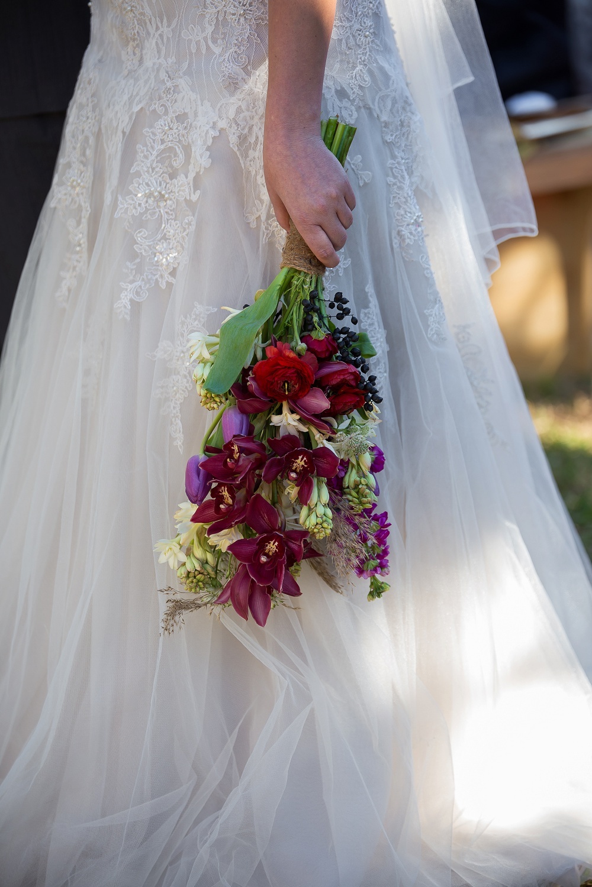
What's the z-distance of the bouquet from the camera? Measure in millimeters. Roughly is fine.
893 millimetres
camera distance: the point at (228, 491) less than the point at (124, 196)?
yes
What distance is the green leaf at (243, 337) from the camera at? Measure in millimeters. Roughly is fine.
908 millimetres
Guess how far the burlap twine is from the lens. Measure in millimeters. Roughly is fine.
951 millimetres
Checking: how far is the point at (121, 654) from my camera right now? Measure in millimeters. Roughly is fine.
1023 millimetres
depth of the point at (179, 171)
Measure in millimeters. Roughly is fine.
1039 millimetres
